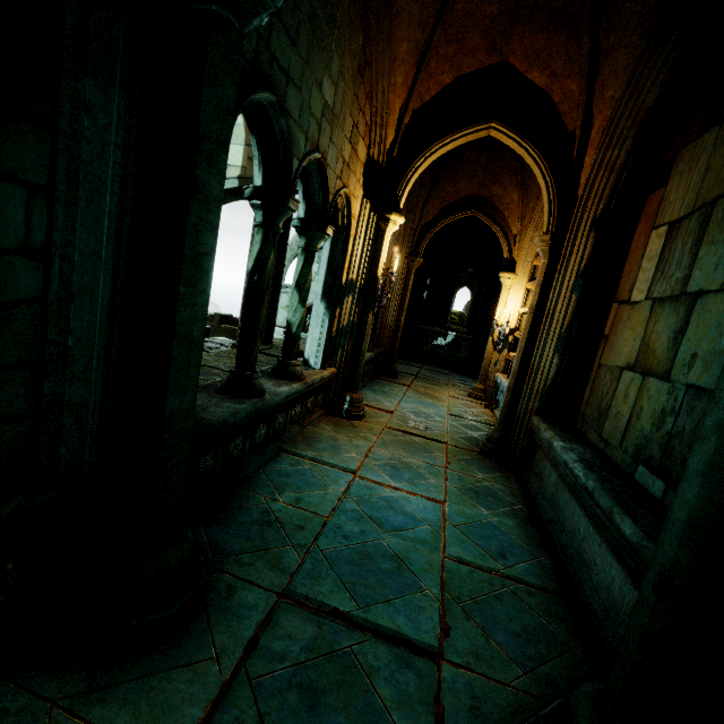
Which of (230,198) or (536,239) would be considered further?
(230,198)

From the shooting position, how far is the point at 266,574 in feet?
7.87

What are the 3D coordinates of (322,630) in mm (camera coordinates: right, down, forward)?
(-227, 1566, 2109)

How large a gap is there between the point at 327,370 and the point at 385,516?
2.43 meters

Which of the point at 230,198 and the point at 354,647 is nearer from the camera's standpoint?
the point at 354,647

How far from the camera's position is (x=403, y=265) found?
9.26 metres

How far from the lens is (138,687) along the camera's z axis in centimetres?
162

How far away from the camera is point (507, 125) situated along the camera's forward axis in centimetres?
486

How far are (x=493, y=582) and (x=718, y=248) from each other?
311cm

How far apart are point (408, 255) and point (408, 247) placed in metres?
0.19

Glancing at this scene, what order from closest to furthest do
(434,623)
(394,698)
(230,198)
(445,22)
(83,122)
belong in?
1. (83,122)
2. (394,698)
3. (434,623)
4. (445,22)
5. (230,198)

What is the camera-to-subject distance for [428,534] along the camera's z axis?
10.6ft

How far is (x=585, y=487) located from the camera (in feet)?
9.72

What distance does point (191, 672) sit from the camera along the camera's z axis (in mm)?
1727

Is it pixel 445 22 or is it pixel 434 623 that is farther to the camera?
pixel 445 22

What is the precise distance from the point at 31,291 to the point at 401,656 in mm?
2554

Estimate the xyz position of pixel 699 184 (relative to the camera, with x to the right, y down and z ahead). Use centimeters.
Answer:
(303, -159, 325)

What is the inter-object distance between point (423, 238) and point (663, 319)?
664 centimetres

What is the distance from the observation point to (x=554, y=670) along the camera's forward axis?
2.13 m

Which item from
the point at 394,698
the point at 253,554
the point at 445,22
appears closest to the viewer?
the point at 394,698

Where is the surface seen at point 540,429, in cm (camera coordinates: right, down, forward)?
(220, 83, 448)

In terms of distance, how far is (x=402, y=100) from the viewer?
15.9ft

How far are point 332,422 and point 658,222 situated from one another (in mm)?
4631
